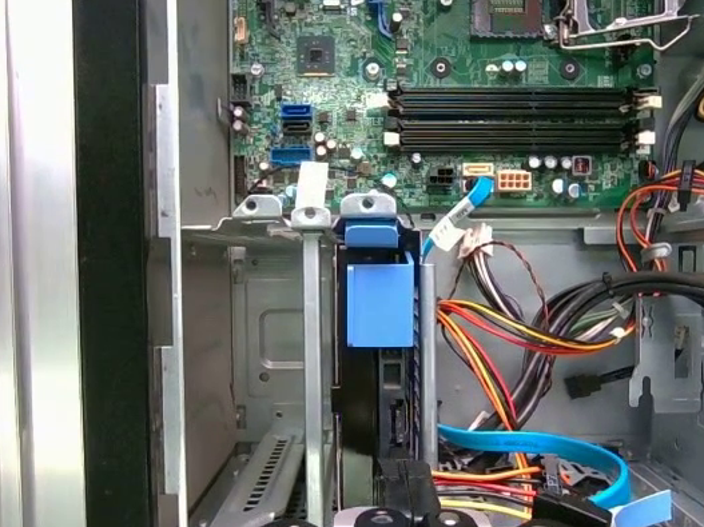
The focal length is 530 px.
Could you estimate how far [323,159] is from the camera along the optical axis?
305 mm

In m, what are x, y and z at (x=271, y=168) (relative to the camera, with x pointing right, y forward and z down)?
(-0.045, 0.305, -0.054)

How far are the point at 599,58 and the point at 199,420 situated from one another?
11.50 inches

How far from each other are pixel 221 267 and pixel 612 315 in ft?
0.732

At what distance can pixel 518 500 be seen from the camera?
0.163m

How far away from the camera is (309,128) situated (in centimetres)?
30.0

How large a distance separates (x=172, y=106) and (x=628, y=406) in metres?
0.305

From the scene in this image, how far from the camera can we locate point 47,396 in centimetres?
33.2

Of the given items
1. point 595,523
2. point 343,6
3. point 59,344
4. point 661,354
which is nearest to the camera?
point 595,523

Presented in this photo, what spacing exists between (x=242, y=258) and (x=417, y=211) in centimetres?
10.9

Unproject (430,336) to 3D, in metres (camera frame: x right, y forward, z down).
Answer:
(0.026, 0.175, 0.025)

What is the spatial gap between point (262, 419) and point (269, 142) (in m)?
0.165

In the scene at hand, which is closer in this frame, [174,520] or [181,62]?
[174,520]

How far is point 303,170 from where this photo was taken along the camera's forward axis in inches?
9.83

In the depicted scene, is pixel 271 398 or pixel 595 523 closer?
pixel 595 523

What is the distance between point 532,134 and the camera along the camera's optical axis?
29.7cm

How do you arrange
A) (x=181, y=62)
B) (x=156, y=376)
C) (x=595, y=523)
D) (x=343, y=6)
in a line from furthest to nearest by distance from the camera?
(x=343, y=6) > (x=181, y=62) > (x=156, y=376) > (x=595, y=523)

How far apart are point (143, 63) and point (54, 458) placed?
0.929 feet

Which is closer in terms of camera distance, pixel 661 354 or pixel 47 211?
pixel 661 354

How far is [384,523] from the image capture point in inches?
4.36

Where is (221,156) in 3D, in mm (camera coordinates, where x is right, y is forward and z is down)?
(-71, 292, -58)

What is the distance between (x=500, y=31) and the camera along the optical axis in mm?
302

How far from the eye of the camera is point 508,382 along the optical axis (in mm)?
312
